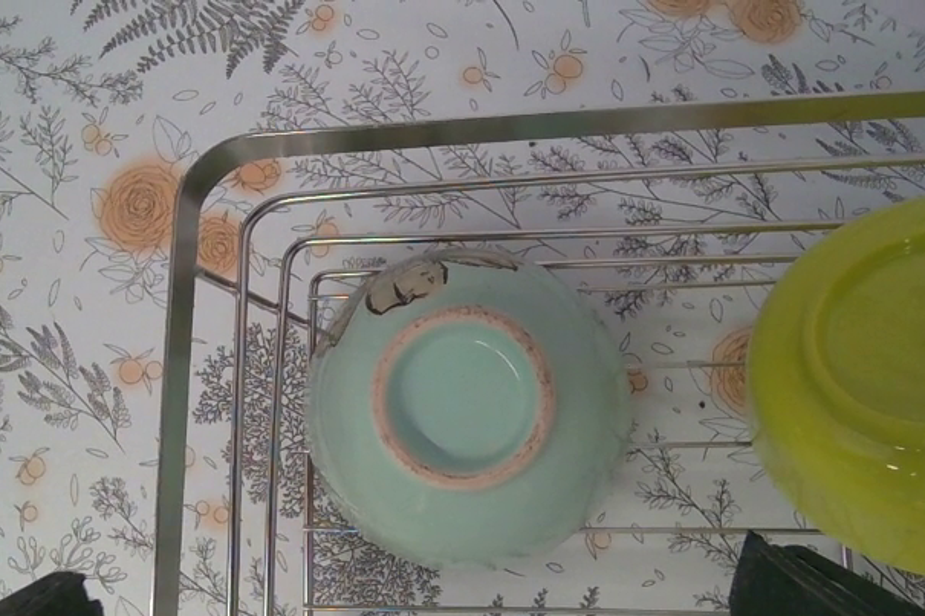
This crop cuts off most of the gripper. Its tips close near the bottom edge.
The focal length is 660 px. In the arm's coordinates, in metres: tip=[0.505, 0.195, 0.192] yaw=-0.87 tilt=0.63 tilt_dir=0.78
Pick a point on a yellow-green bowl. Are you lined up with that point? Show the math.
Yellow-green bowl: pixel (899, 332)
Going straight down, the gripper lands at: (440, 548)
Offset right in the picture ≈ 0.122 m
Offset up in the picture ≈ 0.056 m
Picture right, in the arm's axes = (cos(yaw), sin(yaw)) = (cos(-0.87), sin(-0.87)) = (0.645, -0.764)
Picture up, in the arm's axes = (-sin(yaw), cos(yaw)) = (0.764, 0.645)
Move = offset right · picture right + offset up · picture up = 0.122 · (0.645, -0.764) + 0.056 · (0.764, 0.645) = (0.121, -0.057) m
New position = tip + move = (0.505, 0.195) + (0.121, -0.057) = (0.626, 0.138) m
Length of the move = √(0.121² + (-0.057)²) = 0.134 m
Lined up (within 0.02 m)? 0.134 ≥ 0.02, so no
